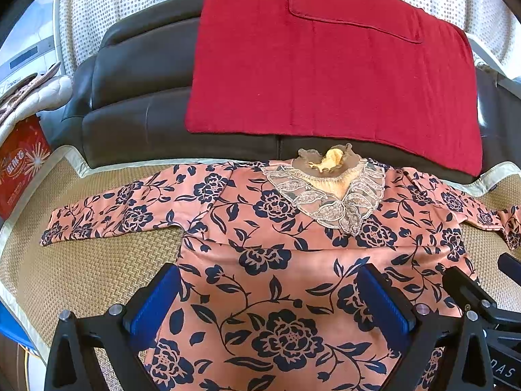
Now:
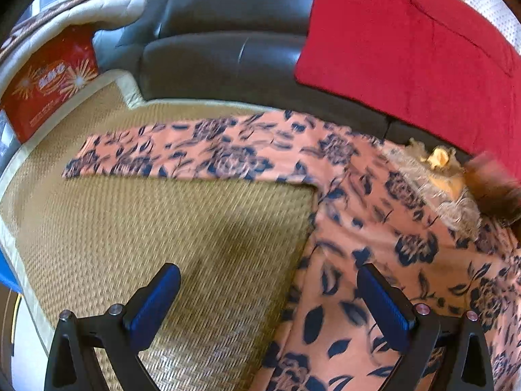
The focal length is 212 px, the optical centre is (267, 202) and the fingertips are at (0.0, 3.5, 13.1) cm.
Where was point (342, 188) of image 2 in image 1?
[204, 222]
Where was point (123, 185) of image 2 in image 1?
[77, 245]
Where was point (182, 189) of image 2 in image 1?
[109, 244]
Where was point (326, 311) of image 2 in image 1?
[184, 312]
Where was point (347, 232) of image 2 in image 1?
[200, 256]
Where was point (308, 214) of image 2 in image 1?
[178, 247]
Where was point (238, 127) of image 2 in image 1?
[142, 189]
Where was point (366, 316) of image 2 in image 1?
[214, 316]
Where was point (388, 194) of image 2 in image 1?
[256, 214]
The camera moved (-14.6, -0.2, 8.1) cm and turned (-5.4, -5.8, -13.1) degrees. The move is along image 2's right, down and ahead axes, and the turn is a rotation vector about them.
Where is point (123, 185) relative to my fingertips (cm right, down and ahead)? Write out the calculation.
Match in image 1: (77, 245)
Lens distortion: too large to triangulate
Depth by eye ~ 21.1 cm
Right of the camera ~ -17.4 cm
Down from the camera ~ -2.1 cm
From the fingertips = (right, down, depth) - fingertips = (-17.4, -2.1, 21.1) - (0.0, 3.5, 13.1) = (-17.4, -5.6, 8.0) cm
Between the fingers? no
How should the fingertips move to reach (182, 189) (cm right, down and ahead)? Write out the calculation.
Match in image 1: (109, 244)
Lens distortion: too large to triangulate
Depth by eye ~ 21.2 cm
Right of the camera ~ -9.0 cm
Down from the camera ~ -1.3 cm
From the fingertips = (right, down, depth) - fingertips = (-9.0, -1.3, 21.2) - (0.0, 3.5, 13.1) = (-9.0, -4.8, 8.1) cm
Between the fingers? no
